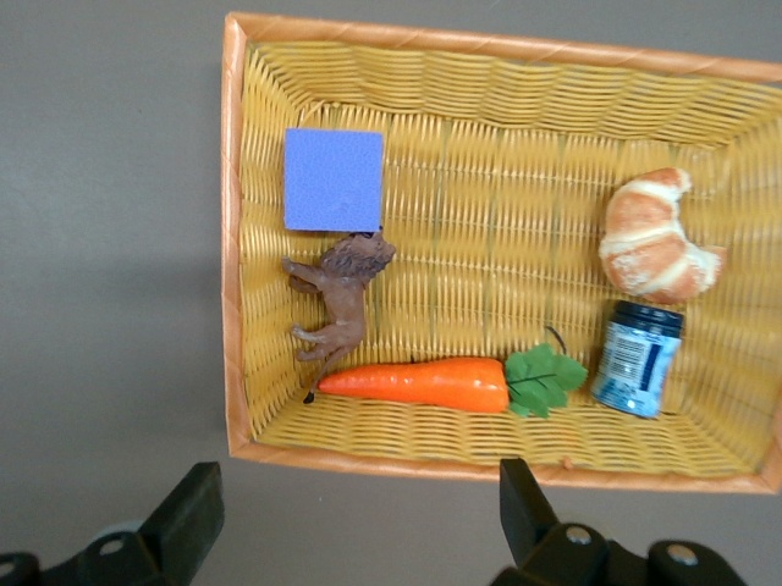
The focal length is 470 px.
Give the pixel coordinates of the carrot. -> (422, 381)
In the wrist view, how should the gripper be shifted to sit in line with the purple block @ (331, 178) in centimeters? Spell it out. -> left by three centimetres, then up by twelve centimetres
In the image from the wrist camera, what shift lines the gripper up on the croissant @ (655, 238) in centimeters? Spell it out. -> right by nineteen centimetres, then up by eight centimetres
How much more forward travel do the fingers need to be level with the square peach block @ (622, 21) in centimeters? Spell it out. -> not in this picture
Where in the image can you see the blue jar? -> (638, 359)
